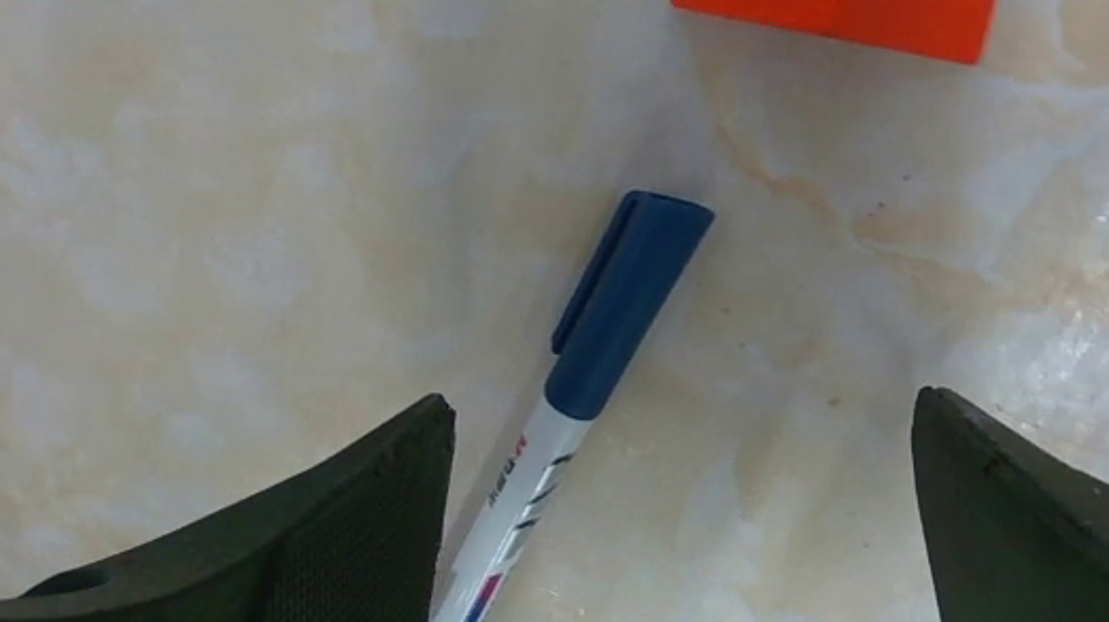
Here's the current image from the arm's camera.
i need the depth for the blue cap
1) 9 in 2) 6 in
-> 2
